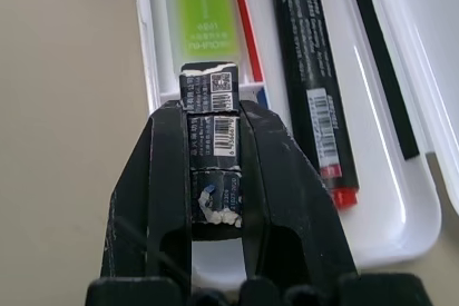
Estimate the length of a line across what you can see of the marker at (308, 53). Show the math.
Physical size ≈ 1.6 cm
Opposite edges: (282, 59), (330, 49)
Apparent size = √((330 − 282)² + (59 − 49)²) = 49 px
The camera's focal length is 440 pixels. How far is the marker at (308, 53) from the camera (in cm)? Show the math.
Depth = focal length × physical size ÷ apparent size = 440 × 1.6 ÷ 49 = 14.4 cm
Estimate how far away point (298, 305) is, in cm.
6.3
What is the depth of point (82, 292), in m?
0.135
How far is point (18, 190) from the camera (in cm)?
14.5
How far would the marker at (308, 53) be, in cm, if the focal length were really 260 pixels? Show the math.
Depth = focal length × physical size ÷ apparent size = 260 × 1.6 ÷ 49 = 8.5 cm
